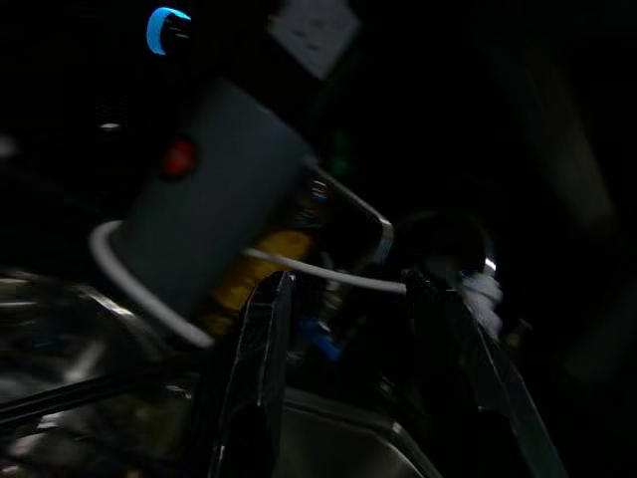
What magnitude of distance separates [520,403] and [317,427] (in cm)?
55.5

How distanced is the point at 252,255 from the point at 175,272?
10.7cm

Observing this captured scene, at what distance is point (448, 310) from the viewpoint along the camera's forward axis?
0.083 m

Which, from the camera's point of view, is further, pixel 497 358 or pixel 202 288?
pixel 202 288

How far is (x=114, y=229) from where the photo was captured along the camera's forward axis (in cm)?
42.6

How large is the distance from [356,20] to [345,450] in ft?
1.943

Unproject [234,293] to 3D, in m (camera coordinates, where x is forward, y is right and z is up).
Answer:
(0.516, -0.110, -0.076)

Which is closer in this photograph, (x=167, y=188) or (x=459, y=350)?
(x=459, y=350)

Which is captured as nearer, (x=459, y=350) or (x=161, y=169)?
(x=459, y=350)

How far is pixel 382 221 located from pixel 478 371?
0.341 meters

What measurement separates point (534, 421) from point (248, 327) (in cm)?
5.2

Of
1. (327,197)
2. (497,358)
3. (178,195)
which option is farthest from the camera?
(327,197)

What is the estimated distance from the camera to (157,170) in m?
0.426

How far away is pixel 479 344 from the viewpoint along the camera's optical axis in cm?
7.5

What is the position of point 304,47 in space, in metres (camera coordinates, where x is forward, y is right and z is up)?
(0.504, -0.021, 0.230)

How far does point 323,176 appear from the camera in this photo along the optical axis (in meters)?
0.431

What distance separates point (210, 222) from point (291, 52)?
24.3 centimetres

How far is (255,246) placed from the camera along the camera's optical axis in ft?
1.679

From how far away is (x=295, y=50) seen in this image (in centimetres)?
50.2

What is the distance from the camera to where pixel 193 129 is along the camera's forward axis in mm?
413

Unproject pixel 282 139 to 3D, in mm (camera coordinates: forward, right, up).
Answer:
(402, -39, 92)

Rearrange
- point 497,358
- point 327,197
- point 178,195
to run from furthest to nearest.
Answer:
1. point 327,197
2. point 178,195
3. point 497,358

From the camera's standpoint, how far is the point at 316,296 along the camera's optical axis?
0.621 m
